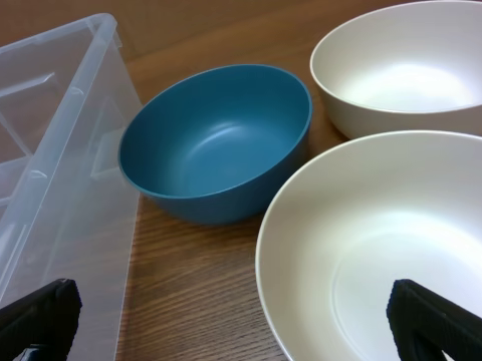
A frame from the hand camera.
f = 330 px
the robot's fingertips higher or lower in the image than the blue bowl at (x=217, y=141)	lower
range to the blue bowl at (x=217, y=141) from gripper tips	26.1 cm
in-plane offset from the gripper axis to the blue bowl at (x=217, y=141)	1.4 cm left and 3.6 cm down
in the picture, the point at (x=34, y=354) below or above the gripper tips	below
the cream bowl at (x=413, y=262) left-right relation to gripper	right
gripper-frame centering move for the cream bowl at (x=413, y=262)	12.0 cm right and 6.6 cm down
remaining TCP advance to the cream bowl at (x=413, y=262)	9.9 cm
